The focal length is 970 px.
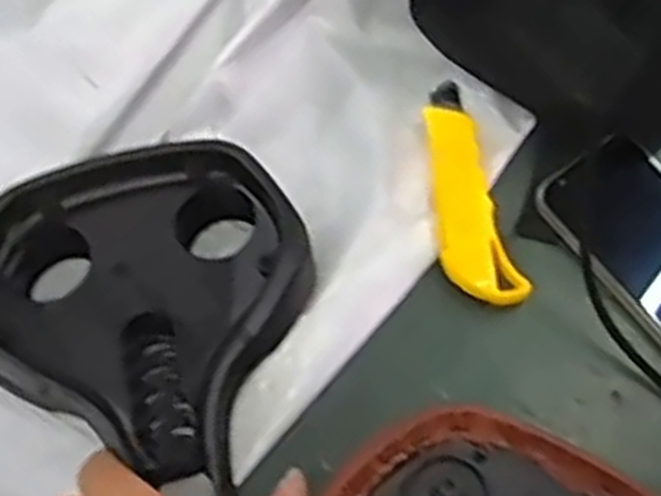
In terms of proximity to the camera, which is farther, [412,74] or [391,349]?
[412,74]

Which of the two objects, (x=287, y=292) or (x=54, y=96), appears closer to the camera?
(x=287, y=292)

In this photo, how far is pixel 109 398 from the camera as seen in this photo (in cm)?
49.0

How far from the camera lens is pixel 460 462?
1.537 ft

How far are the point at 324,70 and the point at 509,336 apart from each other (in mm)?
205

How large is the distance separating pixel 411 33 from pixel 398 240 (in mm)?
146

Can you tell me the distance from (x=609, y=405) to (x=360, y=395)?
0.14 metres

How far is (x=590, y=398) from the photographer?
53.3 centimetres

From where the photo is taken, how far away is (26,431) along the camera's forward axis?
544 mm

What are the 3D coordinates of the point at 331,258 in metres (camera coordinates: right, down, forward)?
(0.001, 0.006, 0.551)

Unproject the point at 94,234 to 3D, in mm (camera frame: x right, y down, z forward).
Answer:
(-126, -7, 536)

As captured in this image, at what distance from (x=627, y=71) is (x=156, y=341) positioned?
31.1 cm

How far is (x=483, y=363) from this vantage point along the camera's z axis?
1.788 feet

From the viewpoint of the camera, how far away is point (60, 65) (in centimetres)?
57.7

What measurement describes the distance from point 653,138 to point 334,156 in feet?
0.64

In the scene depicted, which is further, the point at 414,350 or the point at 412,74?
the point at 412,74

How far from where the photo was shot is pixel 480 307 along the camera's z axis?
55.3 cm

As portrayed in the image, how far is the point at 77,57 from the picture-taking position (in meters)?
0.58

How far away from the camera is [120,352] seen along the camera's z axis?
1.634ft

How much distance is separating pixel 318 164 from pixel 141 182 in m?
0.11

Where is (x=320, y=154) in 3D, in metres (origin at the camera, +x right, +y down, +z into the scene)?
(-0.006, -0.057, 0.591)
